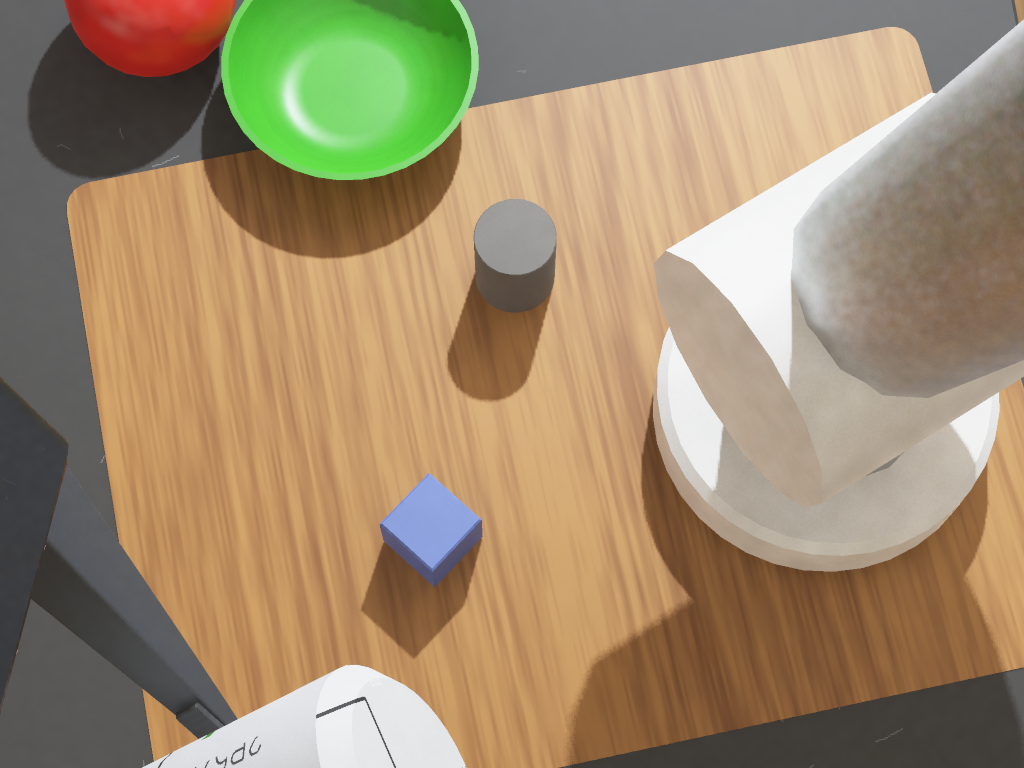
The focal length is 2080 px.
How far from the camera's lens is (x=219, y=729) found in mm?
516

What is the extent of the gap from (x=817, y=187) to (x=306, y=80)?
286 millimetres

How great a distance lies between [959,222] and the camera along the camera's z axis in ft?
1.742

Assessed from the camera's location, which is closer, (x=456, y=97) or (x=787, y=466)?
(x=787, y=466)

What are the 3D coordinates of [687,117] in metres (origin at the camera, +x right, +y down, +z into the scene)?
(0.077, -0.116, 0.908)

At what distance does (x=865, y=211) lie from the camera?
60.4 centimetres

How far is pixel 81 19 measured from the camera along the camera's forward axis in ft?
2.855

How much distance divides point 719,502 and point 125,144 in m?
0.304

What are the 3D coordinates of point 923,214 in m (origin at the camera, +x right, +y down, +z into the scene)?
(0.110, -0.045, 0.555)

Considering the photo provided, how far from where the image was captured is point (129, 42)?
86.6 cm

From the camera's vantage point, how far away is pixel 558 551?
0.847 metres

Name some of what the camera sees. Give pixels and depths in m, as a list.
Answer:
- bowl [349,81]: 0.909 m
- cylinder [515,255]: 0.841 m

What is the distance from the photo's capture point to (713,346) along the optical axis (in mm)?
734

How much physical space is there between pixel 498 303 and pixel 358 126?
103 millimetres

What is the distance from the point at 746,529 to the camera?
0.817 metres

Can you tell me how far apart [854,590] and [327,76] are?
317 millimetres

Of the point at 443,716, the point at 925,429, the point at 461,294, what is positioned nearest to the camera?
the point at 925,429
